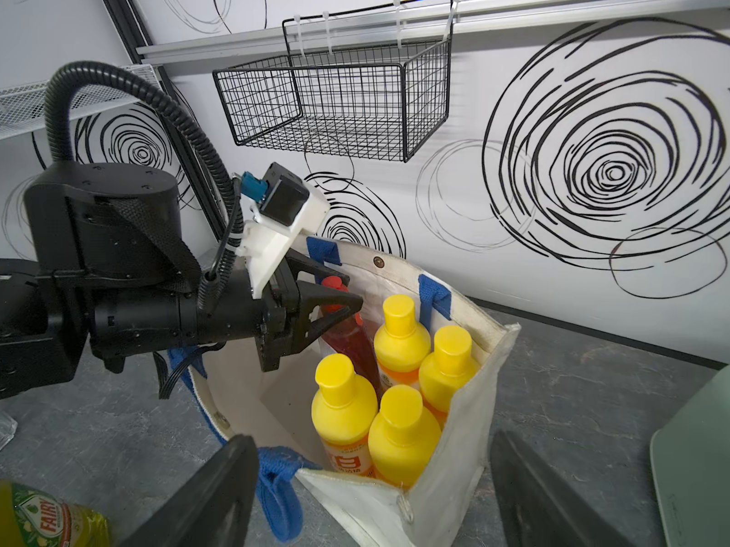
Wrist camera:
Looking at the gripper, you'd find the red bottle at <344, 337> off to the left in this shot.
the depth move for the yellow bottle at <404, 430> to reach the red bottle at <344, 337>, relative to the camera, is farther
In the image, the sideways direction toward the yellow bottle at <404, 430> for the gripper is right.
